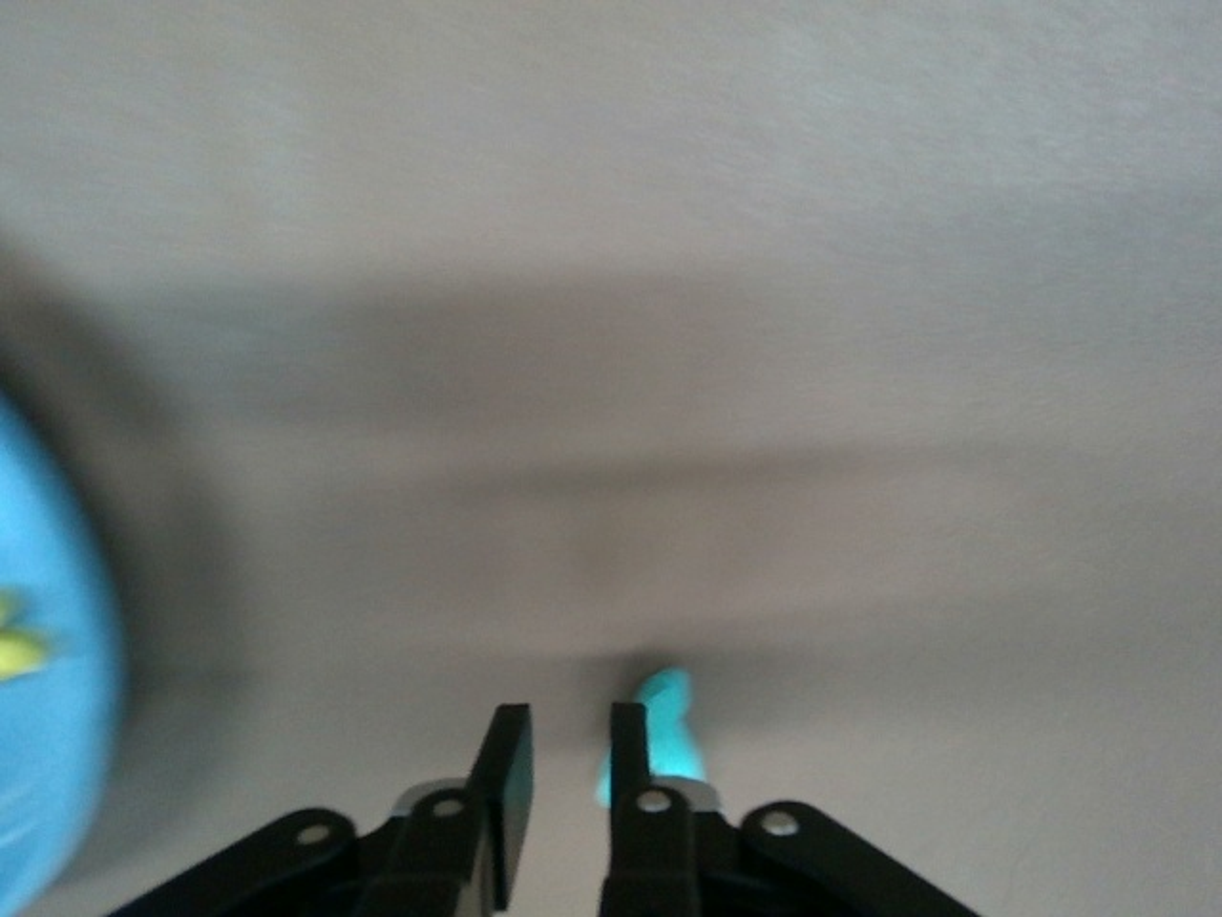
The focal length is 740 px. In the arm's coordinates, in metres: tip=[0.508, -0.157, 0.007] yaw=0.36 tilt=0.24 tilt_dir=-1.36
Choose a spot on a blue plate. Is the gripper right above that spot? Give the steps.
Blue plate: at (58, 707)
Spot straight below the gripper: (577, 696)
Error right in the image: about -0.124 m
Error up in the image: about 0.002 m
Image right, in the arm's axes = (cos(yaw), sin(yaw)) = (cos(0.36), sin(0.36)) = (0.936, 0.352)
Image up, in the arm's axes = (-sin(yaw), cos(yaw)) = (-0.352, 0.936)
Move = error right * image right + error up * image up = -0.124 * (0.936, 0.352) + 0.002 * (-0.352, 0.936) = (-0.117, -0.042) m
Target = tip + move = (0.508, -0.157) + (-0.117, -0.042) = (0.391, -0.199) m
Length of the move = sqrt((-0.117)^2 + (-0.042)^2) = 0.124 m
Lined up (within 0.02 m)? 0.124 >= 0.02, so no
